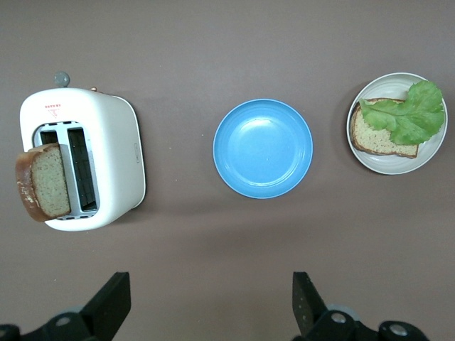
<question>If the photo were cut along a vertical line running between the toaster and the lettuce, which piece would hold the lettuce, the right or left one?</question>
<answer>Right</answer>
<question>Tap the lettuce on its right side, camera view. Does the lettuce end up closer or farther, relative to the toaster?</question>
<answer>Closer</answer>
